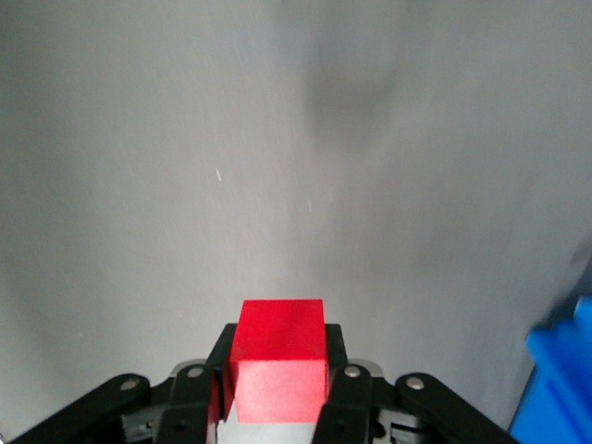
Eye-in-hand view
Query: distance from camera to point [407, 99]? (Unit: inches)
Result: Around 9.1 inches.
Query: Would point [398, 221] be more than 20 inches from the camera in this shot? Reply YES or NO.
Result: NO.
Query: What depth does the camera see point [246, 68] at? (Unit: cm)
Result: Around 22.2 centimetres.
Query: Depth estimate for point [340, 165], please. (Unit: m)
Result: Around 0.253 metres.
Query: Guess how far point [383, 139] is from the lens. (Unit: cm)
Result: Around 24.4 centimetres.
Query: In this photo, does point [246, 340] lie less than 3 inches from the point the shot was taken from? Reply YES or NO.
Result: NO.
